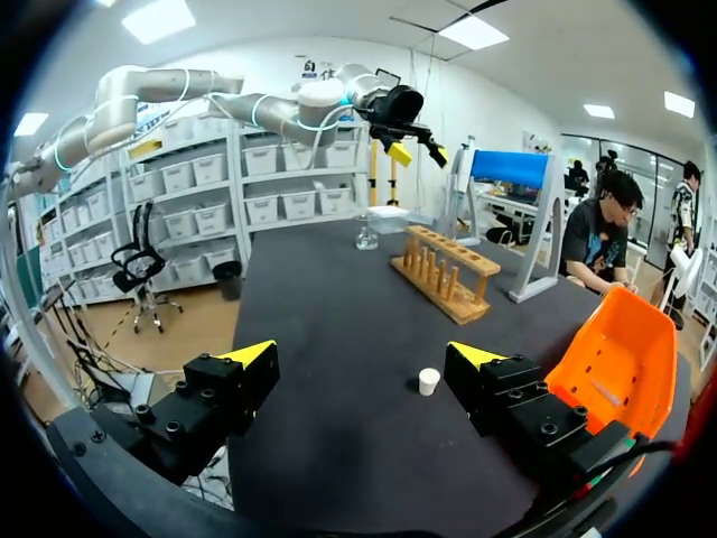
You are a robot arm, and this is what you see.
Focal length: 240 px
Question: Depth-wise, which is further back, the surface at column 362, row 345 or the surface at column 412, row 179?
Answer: Of the surface at column 362, row 345 and the surface at column 412, row 179, the one with the larger depth is the surface at column 412, row 179.

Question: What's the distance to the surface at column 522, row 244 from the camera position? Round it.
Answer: The surface at column 522, row 244 lies at roughly 2.9 m from the camera.

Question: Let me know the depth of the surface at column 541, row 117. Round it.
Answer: Looking through the camera, the surface at column 541, row 117 is about 3.2 m away.

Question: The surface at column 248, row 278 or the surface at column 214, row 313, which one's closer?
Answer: In the comparison between the surface at column 214, row 313 and the surface at column 248, row 278, the closer to the camera is the surface at column 248, row 278.

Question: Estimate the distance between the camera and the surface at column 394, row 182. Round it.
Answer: The distance from the camera to the surface at column 394, row 182 is 2.2 m.

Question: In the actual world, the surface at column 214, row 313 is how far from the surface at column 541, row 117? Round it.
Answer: The distance of the surface at column 214, row 313 from the surface at column 541, row 117 is about 6.2 m.

